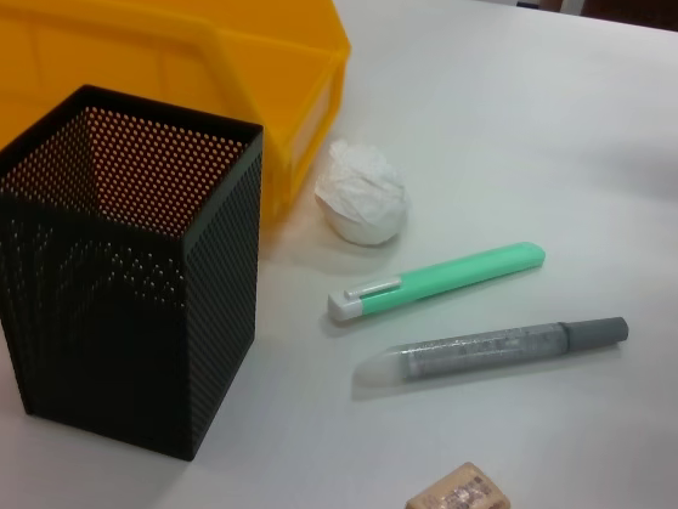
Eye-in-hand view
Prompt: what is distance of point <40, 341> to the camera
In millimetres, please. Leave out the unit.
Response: 260

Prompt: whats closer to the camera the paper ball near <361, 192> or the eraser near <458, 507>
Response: eraser

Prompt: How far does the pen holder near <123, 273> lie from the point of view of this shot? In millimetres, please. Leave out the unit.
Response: 230

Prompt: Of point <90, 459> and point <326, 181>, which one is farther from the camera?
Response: point <326, 181>

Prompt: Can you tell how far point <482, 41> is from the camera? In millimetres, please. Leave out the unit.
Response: 627

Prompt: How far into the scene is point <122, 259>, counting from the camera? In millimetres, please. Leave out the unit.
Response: 226

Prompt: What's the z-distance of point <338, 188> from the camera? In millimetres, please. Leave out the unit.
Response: 374

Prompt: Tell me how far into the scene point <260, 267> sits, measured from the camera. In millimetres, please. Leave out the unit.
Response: 377

